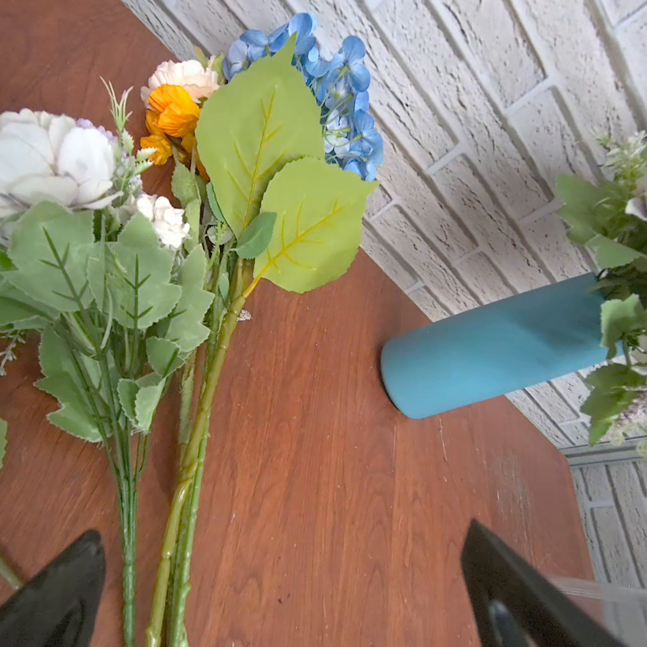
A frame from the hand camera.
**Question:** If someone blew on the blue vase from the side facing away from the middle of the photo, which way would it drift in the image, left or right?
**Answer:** left

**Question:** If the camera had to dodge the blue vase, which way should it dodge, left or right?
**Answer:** left

